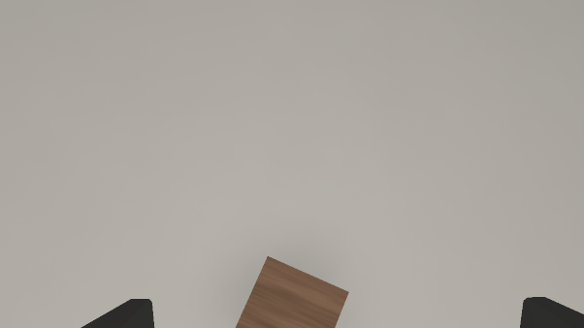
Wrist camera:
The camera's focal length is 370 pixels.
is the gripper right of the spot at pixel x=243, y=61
yes
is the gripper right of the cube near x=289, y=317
yes
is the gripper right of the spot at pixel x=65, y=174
yes
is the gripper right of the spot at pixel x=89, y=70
yes
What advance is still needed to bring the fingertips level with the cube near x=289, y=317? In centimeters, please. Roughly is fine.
7 cm
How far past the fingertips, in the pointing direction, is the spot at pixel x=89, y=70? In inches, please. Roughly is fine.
6 in
